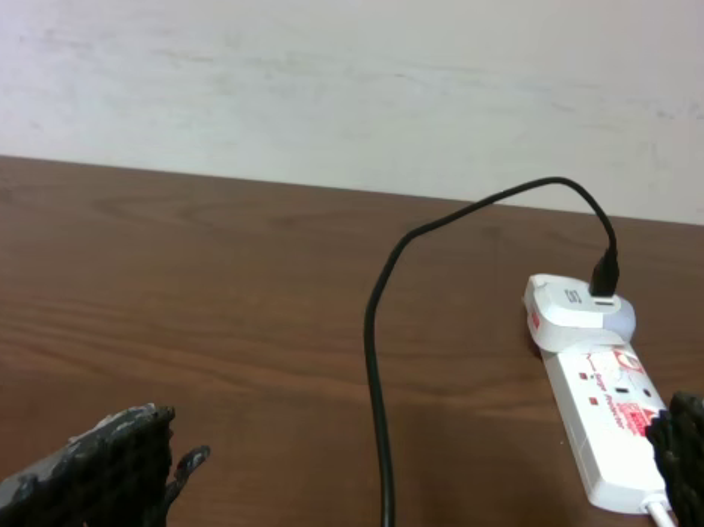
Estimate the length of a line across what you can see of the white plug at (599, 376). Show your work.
True span: about 15.9 cm
Opposite edges: (568, 279), (643, 512)
Span in the image = sqrt((643 - 568)^2 + (512 - 279)^2) = 245 px
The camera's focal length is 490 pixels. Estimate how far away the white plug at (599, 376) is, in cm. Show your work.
Distance = focal length * true span / span in the image = 490 * 15.9 / 245 = 31.8 cm
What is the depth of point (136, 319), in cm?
37.2
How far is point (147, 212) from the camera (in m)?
0.521
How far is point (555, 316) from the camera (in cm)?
34.0
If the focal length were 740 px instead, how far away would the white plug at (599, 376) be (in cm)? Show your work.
Distance = focal length * true span / span in the image = 740 * 15.9 / 245 = 48.0 cm
